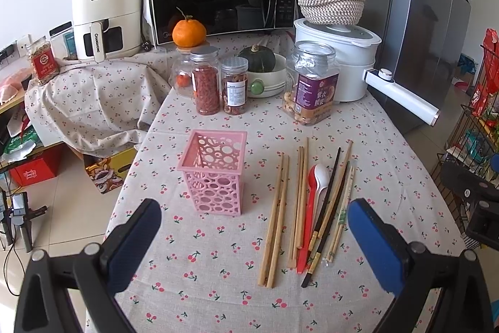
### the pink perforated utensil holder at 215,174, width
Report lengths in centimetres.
7.5

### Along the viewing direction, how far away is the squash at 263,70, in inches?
20.5

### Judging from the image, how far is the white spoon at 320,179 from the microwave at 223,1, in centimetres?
53.9

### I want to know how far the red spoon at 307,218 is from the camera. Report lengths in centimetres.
29.9

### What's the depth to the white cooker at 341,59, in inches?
18.0

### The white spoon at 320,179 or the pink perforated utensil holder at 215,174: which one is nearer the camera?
pink perforated utensil holder

